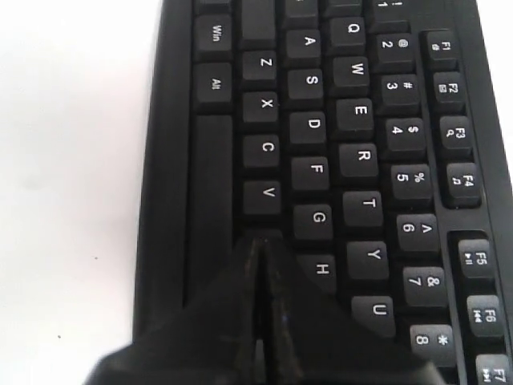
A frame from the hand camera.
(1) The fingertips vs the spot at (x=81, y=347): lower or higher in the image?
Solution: The fingertips are higher in the image.
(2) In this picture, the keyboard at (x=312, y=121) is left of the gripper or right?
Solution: Right!
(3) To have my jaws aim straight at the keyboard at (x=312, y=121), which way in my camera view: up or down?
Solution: Camera frame says up.
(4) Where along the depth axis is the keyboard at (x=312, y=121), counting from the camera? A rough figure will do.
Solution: 16 centimeters, roughly.
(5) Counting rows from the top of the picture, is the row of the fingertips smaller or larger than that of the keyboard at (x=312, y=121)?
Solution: The row number is larger for the fingertips.
